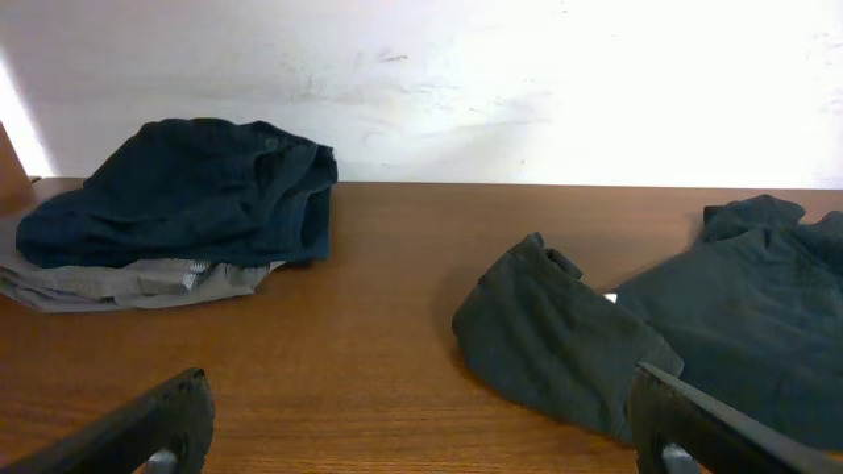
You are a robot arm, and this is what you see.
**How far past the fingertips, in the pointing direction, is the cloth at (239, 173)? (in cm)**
36.6 cm

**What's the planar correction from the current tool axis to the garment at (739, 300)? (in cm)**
Right: 27.0 cm; down: 13.5 cm

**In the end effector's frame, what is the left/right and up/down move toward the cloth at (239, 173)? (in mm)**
Left: 196 mm; down: 65 mm

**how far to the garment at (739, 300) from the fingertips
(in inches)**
15.0 in

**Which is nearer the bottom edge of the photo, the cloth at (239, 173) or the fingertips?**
The fingertips

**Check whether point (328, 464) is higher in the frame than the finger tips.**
No

